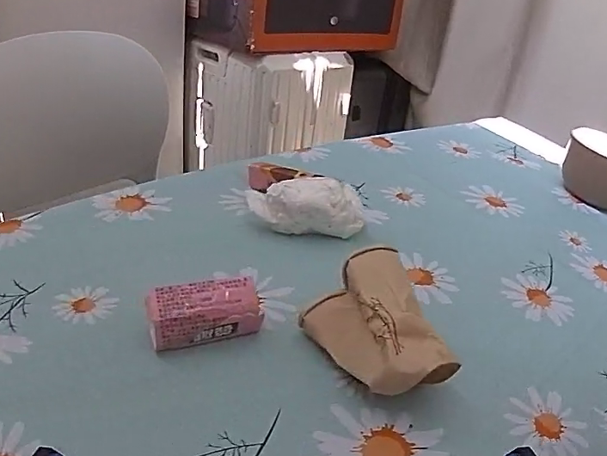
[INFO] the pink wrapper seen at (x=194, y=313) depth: 29 cm
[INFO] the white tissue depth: 38 cm
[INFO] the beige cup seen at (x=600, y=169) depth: 49 cm
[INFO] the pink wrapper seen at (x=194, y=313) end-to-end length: 6 cm
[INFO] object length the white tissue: 8 cm
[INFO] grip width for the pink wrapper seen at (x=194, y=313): 3 cm
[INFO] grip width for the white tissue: 4 cm
